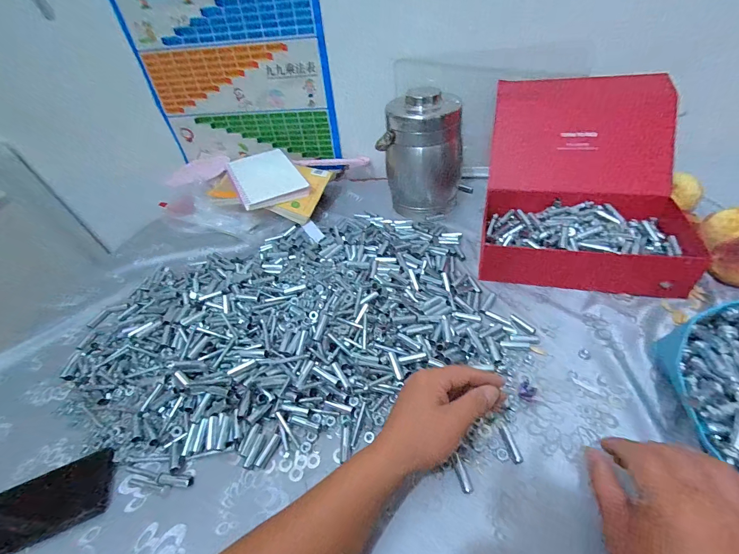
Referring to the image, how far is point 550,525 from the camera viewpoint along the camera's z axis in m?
0.325

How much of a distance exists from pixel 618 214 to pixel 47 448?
93.1 cm

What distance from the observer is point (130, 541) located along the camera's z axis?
0.359 m

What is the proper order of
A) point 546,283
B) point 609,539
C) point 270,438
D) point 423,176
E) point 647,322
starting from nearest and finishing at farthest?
point 609,539
point 270,438
point 647,322
point 546,283
point 423,176

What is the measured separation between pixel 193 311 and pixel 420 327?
375 mm

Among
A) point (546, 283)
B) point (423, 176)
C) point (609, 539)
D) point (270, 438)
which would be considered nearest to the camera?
point (609, 539)

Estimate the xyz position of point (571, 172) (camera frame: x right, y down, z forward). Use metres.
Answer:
(0.375, -0.195, 0.625)

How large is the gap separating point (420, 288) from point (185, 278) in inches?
17.67

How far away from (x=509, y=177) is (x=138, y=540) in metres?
0.758

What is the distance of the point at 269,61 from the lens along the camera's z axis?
76.8cm

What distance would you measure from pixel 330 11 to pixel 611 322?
0.785 m

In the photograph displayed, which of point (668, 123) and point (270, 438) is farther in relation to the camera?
point (668, 123)

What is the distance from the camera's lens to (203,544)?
350 mm

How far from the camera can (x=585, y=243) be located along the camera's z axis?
543mm

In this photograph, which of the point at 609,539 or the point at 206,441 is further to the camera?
the point at 206,441

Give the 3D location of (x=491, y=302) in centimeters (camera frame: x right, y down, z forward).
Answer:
(19.5, 4.1, 53.6)

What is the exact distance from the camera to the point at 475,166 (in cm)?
84.6

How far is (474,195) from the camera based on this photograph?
0.778 meters

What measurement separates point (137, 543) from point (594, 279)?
26.98 inches

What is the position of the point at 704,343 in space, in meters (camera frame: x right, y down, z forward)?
(0.366, 0.072, 0.367)

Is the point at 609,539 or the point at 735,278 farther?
the point at 735,278

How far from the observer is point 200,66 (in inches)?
31.51

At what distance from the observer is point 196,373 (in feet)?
1.571
